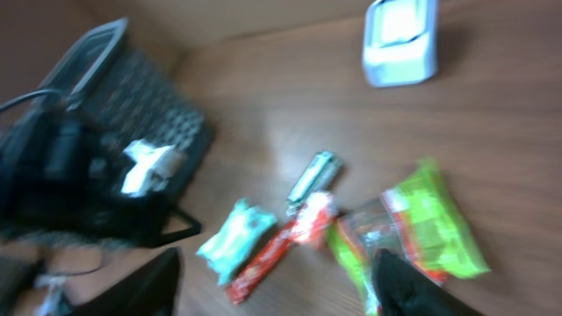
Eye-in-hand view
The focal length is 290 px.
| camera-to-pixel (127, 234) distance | 32 cm |
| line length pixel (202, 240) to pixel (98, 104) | 30 cm |
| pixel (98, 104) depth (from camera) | 47 cm |
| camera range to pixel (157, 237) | 34 cm |
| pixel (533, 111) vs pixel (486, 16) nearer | Pixel (533, 111) |
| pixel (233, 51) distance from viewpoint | 82 cm |
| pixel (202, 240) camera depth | 53 cm |
